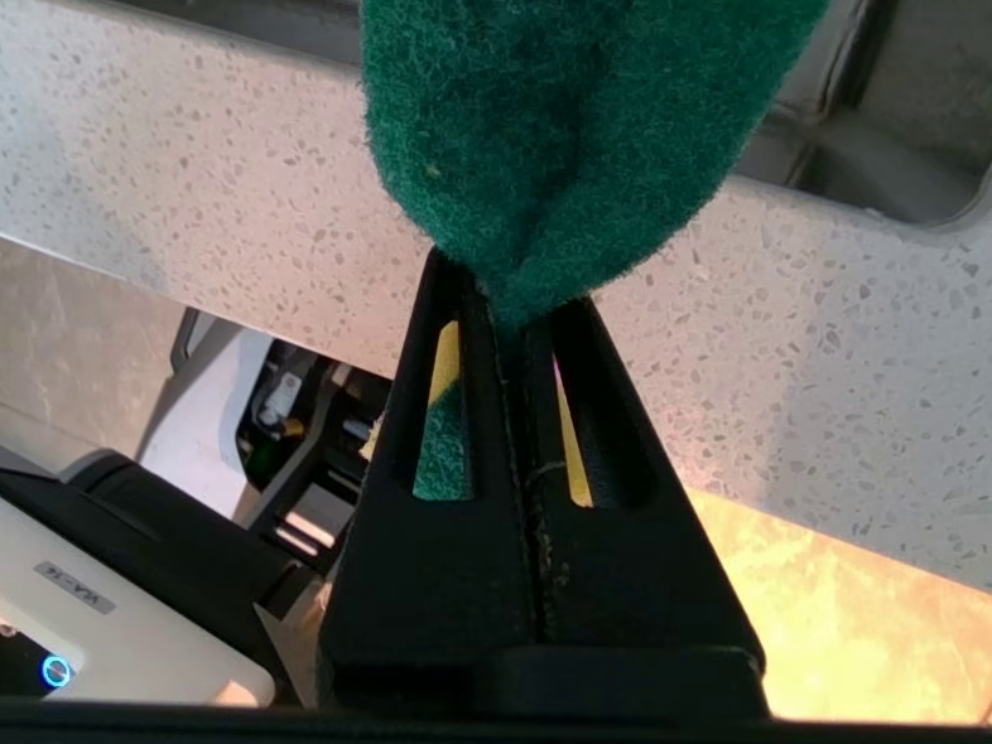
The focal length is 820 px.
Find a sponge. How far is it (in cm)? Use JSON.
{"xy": [572, 51], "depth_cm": 10.0}
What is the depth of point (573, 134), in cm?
10.3
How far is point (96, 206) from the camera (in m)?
0.322
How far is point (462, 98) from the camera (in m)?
0.099
